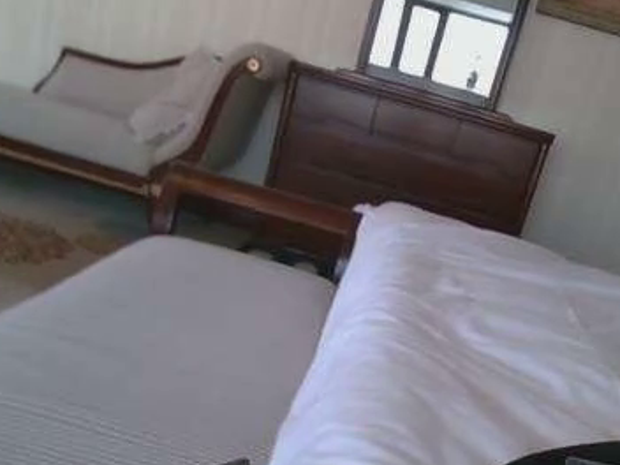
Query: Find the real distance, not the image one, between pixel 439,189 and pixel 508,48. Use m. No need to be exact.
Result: 0.82 metres
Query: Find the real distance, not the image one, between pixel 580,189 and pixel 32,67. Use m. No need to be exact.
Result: 2.82 metres
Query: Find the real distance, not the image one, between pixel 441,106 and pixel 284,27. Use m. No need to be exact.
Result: 0.97 metres
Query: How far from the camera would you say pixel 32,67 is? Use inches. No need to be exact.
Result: 147 inches
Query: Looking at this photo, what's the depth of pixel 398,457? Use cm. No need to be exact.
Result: 51 centimetres
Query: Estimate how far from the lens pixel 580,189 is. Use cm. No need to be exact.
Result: 341 centimetres
